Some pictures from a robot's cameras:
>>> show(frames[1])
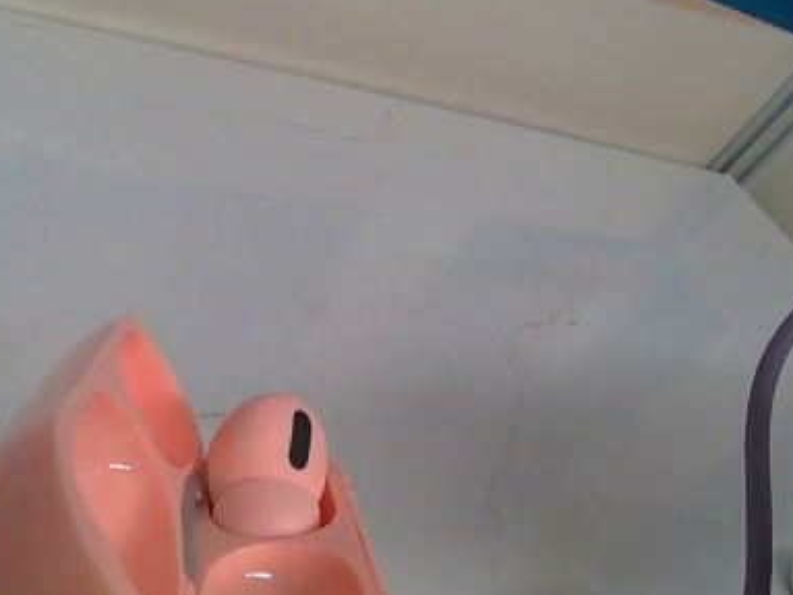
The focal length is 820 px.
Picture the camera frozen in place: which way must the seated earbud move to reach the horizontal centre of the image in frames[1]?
right
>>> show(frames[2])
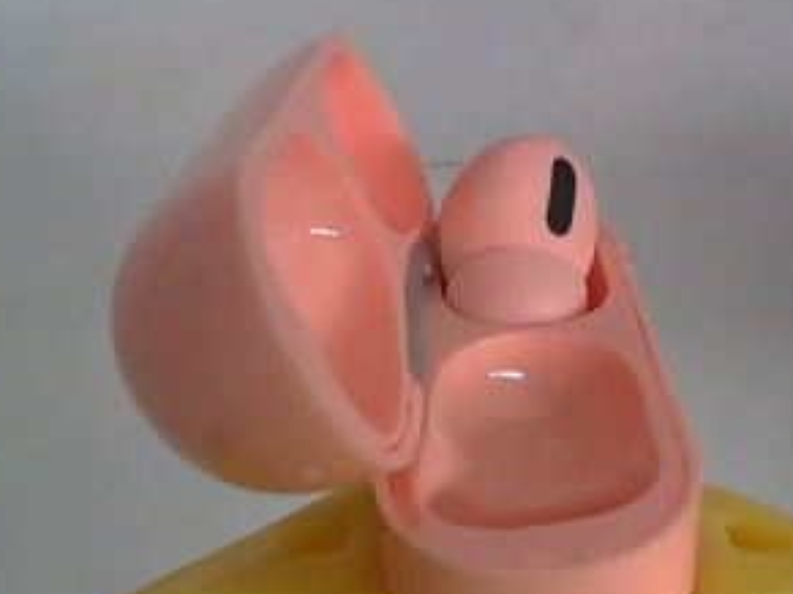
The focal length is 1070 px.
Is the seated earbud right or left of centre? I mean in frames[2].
right
